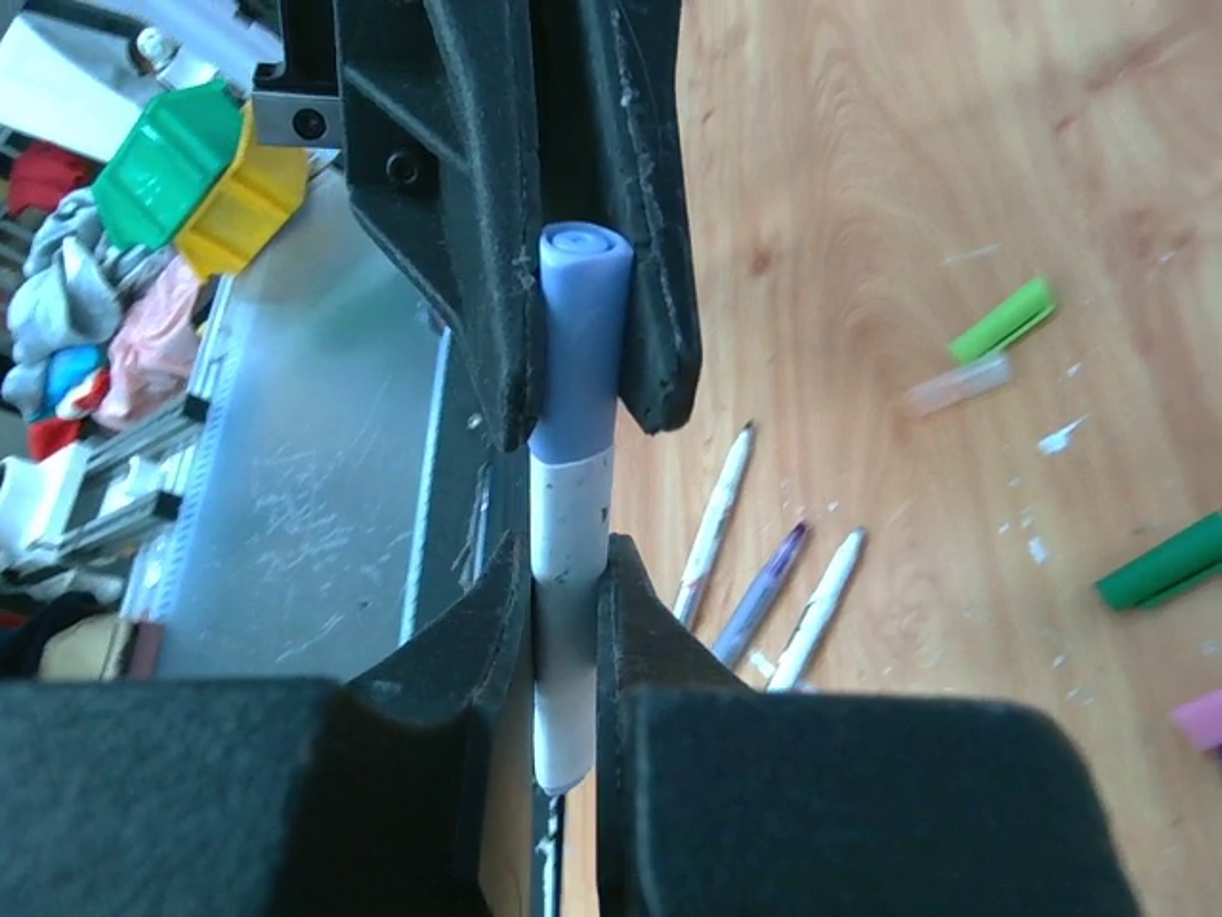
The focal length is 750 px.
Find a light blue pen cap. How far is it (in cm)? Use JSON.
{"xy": [583, 256], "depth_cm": 8.7}
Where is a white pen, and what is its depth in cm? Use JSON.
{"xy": [825, 600], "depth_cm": 29.3}
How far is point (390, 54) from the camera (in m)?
0.123
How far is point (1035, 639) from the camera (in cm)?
25.1
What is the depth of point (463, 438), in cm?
48.4
